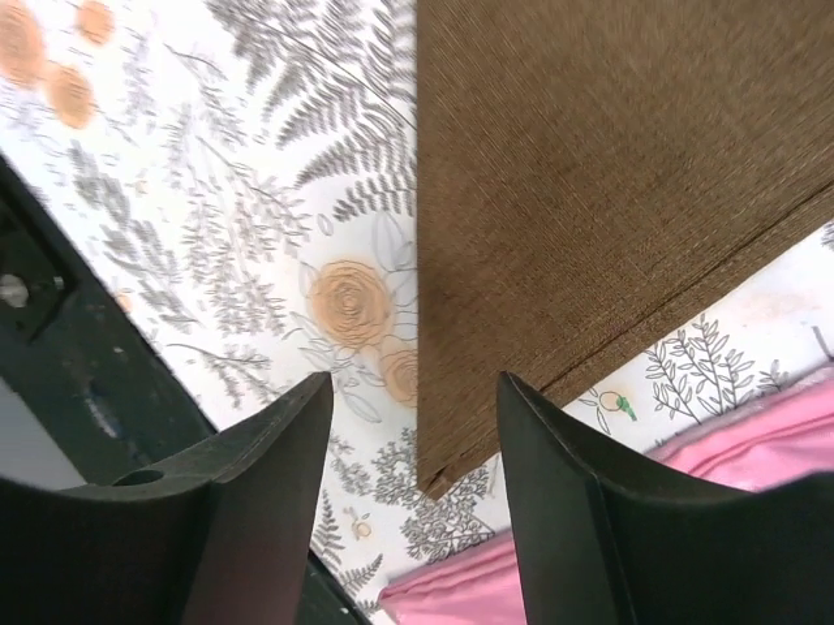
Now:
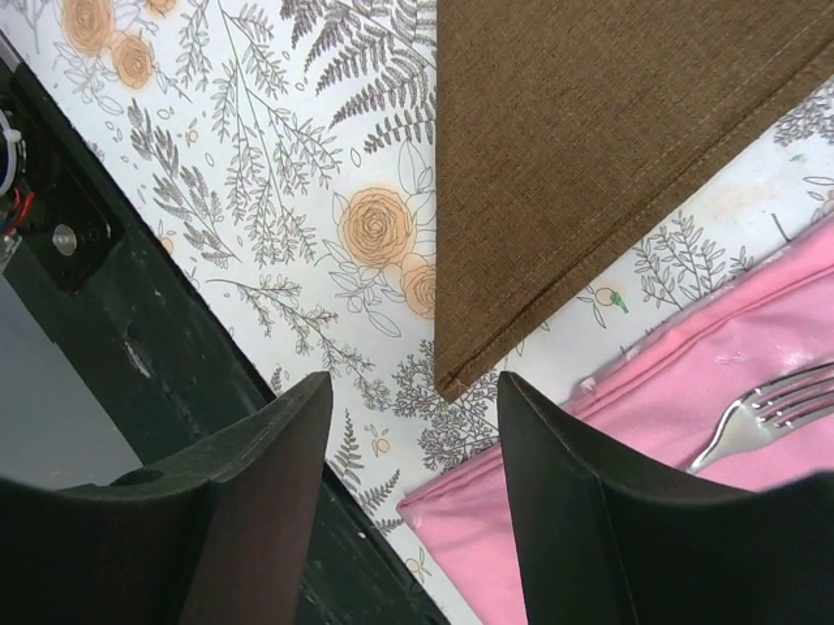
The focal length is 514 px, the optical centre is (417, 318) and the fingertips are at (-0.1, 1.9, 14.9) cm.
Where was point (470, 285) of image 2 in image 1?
[456, 383]
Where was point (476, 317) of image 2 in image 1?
[462, 416]
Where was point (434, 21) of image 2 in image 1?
[414, 73]
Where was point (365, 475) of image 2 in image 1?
[346, 556]
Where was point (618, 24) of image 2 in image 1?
[636, 91]
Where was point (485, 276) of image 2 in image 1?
[473, 374]
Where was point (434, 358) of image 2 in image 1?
[418, 447]
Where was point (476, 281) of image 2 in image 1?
[462, 380]
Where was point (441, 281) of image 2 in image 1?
[423, 374]
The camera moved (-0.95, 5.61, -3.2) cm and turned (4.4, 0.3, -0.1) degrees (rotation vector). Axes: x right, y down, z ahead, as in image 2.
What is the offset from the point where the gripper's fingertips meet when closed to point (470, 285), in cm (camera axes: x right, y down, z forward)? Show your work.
In image 1: (456, 383)
Lens distortion: small
Corrected for the turn = (456, 383) rotated by (-4.4, -0.3, 0.1) degrees = (454, 424)
Parallax in y = 424 − 285 = 139 px
Pixels from centre = 424 − 318 = 106 px
Depth = (focal length × move down − pixels from centre × move ahead) ÷ parallax = (514 × 5.61 − 106 × (-3.2)) ÷ 139 = (2883.54 − (-339.2)) ÷ 139 = 3222.74 ÷ 139 = 23.2 cm
Right of the camera = (x − centre x) × depth ÷ focal length = (470 − 417) × 23.2 ÷ 514 = 2.4 cm
Down from the camera = (y − centre y) × depth ÷ focal length = (285 − 318) × 23.2 ÷ 514 = -1.5 cm
Offset = (right, down, depth) − fingertips = (2.4, -1.5, 23.2) − (-0.1, 1.9, 14.9) = (2.5, -3.4, 8.3) cm
If I closed now, would that point be between the fingertips? no
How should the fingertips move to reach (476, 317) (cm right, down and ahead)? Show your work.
In image 1: (462, 416)
Lens distortion: small
Corrected for the turn = (462, 416) rotated by (-4.4, -0.3, 0.1) degrees = (460, 458)
Parallax in y = 458 − 317 = 141 px
Pixels from centre = 458 − 318 = 140 px
Depth = (focal length × move down − pixels from centre × move ahead) ÷ parallax = (514 × 5.61 − 140 × (-3.2)) ÷ 141 = (2883.54 − (-448)) ÷ 141 = 3331.54 ÷ 141 = 23.6 cm
Right of the camera = (x − centre x) × depth ÷ focal length = (476 − 417) × 23.6 ÷ 514 = 2.7 cm
Down from the camera = (y − centre y) × depth ÷ focal length = (317 − 318) × 23.6 ÷ 514 = 0.0 cm
Offset = (right, down, depth) − fingertips = (2.7, 0.0, 23.6) − (-0.1, 1.9, 14.9) = (2.8, -1.9, 8.7) cm
If I closed now, would that point be between the fingertips? no
